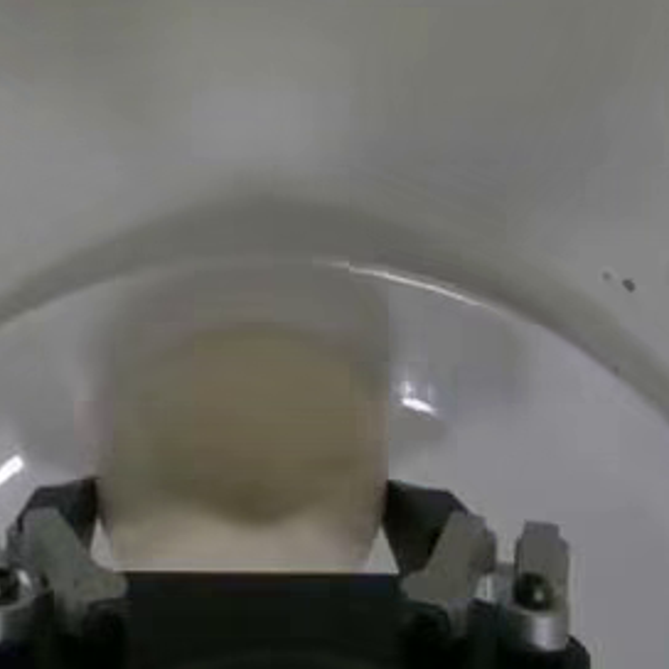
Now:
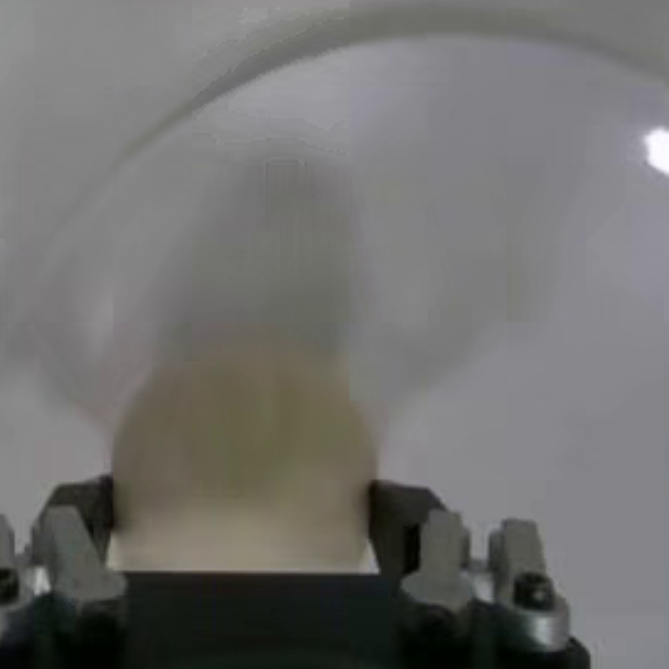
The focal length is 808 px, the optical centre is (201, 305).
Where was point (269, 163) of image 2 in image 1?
[32, 407]
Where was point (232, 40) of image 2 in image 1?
out of view
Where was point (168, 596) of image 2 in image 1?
on the gripper
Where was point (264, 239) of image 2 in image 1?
hidden
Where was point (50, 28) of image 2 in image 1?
out of view
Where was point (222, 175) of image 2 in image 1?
out of view
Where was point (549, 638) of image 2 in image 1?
on the gripper
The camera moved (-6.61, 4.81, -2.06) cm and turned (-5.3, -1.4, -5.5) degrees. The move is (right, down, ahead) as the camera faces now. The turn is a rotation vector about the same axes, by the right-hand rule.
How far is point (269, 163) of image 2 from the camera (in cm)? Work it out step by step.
Match in image 1: (32, 407)
Lens distortion: small
Corrected for the turn = (32, 407) rotated by (5.3, 1.4, 5.5) degrees = (48, 316)
Shift in x = 48 - 269 = -221 px
Pixels from centre = 48 - 201 = -153 px
Depth = (focal length * move right - pixels from centre * move ahead) / shift = (808 * (-6.61) - (-153) * (-2.06)) / (-221) = (-5340.88 - 315.18) / (-221) = -5656.06 / (-221) = 25.6 cm
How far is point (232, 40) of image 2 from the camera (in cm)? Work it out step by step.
Match in image 1: out of view, so can't triangulate
Depth ≈ 27.5 cm
